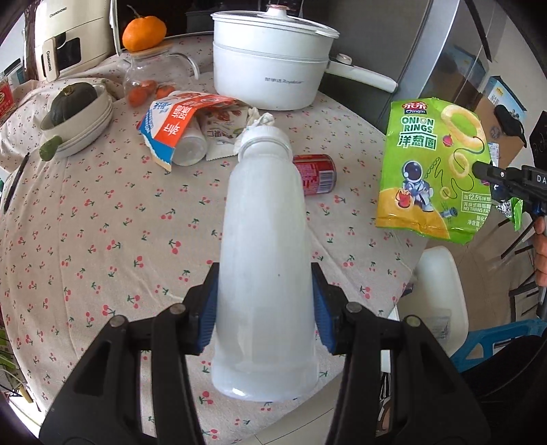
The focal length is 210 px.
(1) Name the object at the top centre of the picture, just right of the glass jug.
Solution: A white pot with a lid
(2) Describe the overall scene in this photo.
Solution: A black gripper at the bottom of the view reaches over a table with a small-patterned covering, with a cloudy white bottle in front of it. Farther back are a white pot with a lid, a can, a crumpled colourful package and some other kitchen items. On the right, another gripper holds a bright green package with a cartoon astronaut on it.
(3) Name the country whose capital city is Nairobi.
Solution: Kenya
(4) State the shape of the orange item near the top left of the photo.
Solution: Round
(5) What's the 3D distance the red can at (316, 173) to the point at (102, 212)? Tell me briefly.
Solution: Approximately 265 mm.
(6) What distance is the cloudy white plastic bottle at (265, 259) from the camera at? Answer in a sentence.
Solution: It's about 89 mm away.
